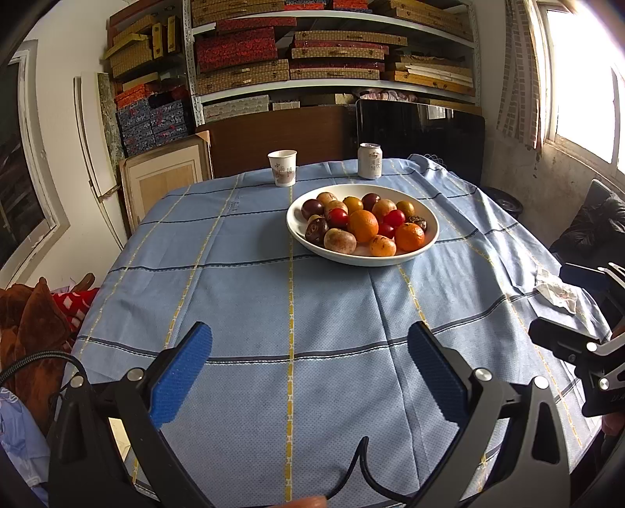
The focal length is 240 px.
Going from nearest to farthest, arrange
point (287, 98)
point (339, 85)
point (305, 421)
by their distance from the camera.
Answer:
point (305, 421), point (339, 85), point (287, 98)

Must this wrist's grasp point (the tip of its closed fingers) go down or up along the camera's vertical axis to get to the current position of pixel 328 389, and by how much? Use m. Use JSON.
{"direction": "down", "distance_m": 0.090}

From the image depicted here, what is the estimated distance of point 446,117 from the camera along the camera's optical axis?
45.07 inches

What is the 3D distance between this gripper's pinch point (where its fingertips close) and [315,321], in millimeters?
145

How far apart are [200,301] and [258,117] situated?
4.095 ft

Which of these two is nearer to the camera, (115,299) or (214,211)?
(115,299)

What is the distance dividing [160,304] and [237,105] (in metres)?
1.31

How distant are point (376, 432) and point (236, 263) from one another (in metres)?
0.30

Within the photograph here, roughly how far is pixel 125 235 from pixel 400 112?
1921mm

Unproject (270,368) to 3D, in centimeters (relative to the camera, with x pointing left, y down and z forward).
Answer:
(3.9, 11.3, 22.4)

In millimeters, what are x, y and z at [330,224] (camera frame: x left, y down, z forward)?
(-32, -50, 357)

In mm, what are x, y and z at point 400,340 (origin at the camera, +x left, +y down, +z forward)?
(-100, 90, 239)

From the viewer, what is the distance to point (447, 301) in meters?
0.28

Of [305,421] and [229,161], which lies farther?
[229,161]

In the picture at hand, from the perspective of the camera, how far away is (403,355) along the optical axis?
22.3 centimetres

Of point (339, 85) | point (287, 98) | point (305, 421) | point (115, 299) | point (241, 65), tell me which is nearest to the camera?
point (305, 421)

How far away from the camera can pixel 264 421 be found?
0.585 feet

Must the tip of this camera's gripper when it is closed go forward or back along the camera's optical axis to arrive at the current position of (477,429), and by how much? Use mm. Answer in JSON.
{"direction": "back", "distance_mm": 93}

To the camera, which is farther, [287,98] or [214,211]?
[287,98]

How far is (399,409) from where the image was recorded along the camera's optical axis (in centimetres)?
17.6

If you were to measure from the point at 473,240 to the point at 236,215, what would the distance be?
1.560ft

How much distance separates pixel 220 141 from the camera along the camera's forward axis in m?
1.23

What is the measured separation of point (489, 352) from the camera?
0.20 m

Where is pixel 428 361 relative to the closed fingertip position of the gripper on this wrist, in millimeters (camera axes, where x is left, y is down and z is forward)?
(-48, 7, -49)

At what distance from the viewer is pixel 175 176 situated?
3.978 ft

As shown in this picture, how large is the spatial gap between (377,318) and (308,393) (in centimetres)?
11.8

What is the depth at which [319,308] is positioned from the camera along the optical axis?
0.933ft
